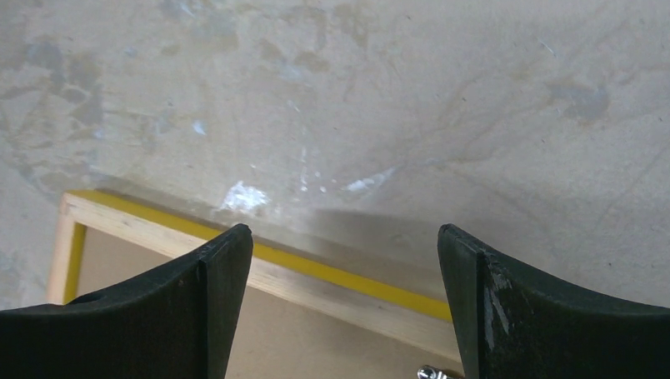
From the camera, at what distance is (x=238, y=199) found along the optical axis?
19.4 cm

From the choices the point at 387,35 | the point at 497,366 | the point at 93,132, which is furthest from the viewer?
the point at 93,132

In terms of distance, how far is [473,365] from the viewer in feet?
0.353

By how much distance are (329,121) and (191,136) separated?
3.25 inches

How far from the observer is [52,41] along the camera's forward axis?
24.2 centimetres

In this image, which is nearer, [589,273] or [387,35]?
[589,273]

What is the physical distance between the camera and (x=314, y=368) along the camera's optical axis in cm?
17.7

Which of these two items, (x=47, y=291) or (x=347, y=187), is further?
(x=47, y=291)

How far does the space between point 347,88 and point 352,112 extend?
0.040 feet

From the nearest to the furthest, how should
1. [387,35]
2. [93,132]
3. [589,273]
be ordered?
[589,273] → [387,35] → [93,132]

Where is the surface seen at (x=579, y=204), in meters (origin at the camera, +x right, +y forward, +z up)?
(0.098, 0.140, -0.006)

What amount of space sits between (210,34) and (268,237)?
11.5 cm

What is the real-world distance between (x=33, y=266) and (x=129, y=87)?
14.3 centimetres

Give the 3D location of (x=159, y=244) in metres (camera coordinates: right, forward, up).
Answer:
(-0.097, 0.203, -0.030)

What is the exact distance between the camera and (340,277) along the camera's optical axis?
0.557 ft

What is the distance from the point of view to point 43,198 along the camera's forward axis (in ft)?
0.808

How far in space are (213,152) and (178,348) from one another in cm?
13.0

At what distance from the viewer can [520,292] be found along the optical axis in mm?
78

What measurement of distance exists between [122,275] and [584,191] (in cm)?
24.9

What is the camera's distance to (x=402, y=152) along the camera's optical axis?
164mm

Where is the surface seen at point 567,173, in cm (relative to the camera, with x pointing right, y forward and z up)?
(9.4, 14.1, 0.6)

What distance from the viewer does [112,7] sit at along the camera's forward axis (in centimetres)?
22.4
